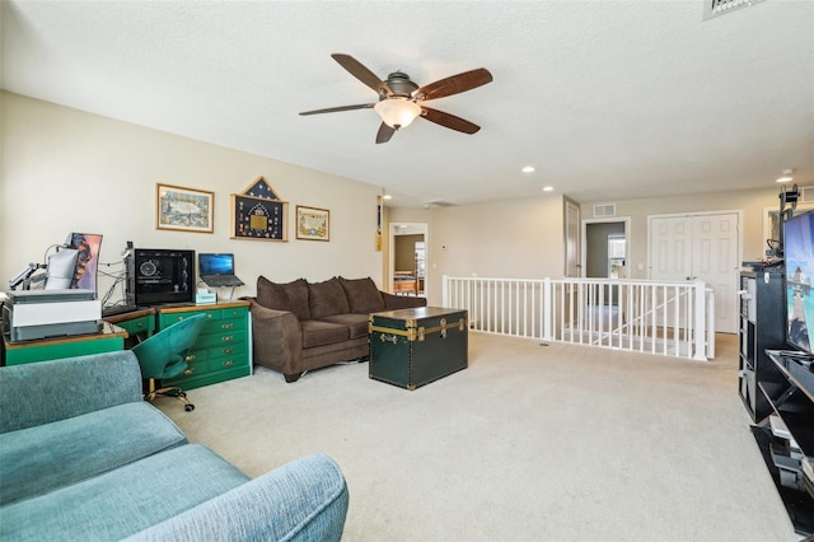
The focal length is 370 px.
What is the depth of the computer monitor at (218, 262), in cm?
396.1
